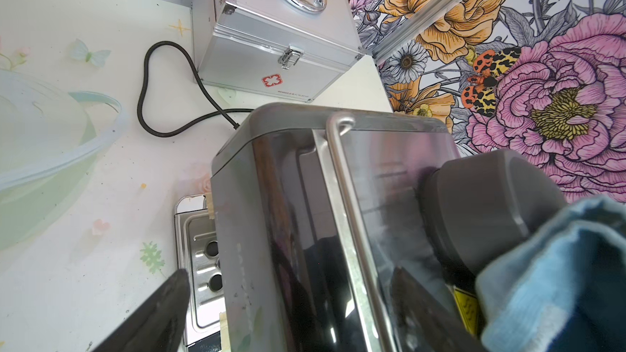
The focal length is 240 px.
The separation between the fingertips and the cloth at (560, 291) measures 13.0 centimetres.
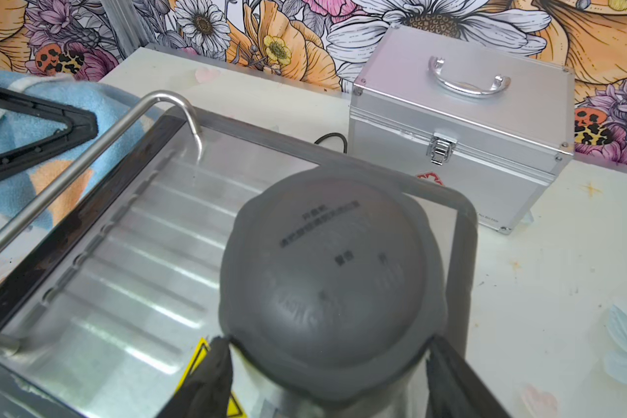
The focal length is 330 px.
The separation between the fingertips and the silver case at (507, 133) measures 35.2 centimetres.
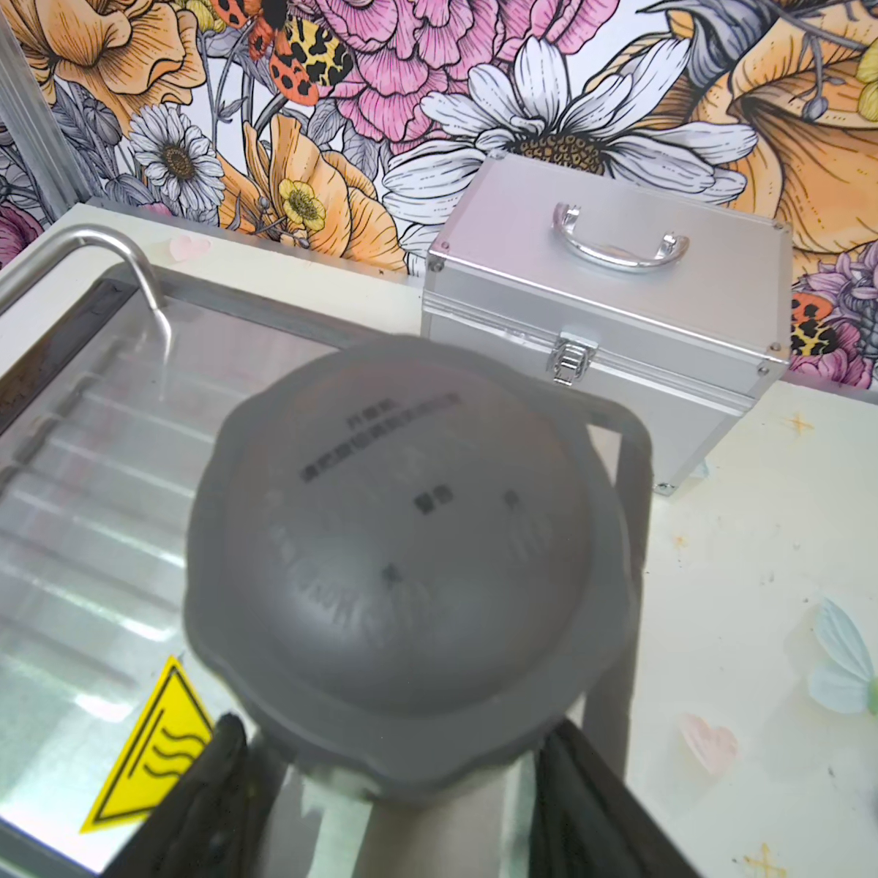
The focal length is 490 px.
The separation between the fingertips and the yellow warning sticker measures 5.2 centimetres.
